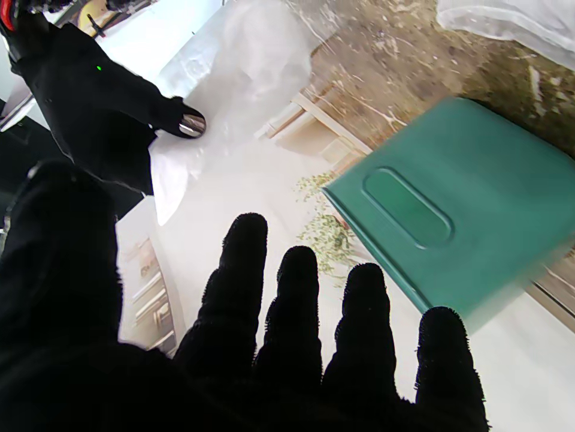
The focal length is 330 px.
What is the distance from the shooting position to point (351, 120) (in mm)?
666

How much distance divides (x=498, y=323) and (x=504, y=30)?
0.472 m

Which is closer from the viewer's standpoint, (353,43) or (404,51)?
(404,51)

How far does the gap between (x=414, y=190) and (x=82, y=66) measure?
24.3 cm

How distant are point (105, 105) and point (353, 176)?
19.6cm

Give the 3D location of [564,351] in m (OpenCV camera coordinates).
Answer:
(0.388, 0.191, 0.477)

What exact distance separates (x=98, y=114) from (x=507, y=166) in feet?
0.945

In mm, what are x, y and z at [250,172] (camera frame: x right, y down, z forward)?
(-121, -138, 1038)

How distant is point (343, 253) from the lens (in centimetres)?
71.5

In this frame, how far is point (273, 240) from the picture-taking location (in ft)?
2.746

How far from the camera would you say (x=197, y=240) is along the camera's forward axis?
3.254 ft

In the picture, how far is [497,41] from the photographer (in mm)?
224

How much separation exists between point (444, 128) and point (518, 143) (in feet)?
0.172

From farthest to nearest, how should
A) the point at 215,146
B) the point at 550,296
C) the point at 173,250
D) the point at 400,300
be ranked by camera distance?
the point at 173,250 > the point at 400,300 > the point at 550,296 > the point at 215,146

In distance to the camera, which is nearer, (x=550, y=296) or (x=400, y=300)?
(x=550, y=296)

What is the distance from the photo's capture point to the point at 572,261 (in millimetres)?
345

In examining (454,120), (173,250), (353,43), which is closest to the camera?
(454,120)

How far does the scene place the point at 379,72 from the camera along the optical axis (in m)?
0.401

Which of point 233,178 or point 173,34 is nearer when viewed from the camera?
point 233,178

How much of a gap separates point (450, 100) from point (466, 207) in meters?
0.111

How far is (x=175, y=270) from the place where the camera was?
3.194ft

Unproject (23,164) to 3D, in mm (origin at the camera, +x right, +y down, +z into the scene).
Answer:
(-2188, -425, 2553)

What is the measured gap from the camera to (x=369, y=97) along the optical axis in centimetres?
49.1
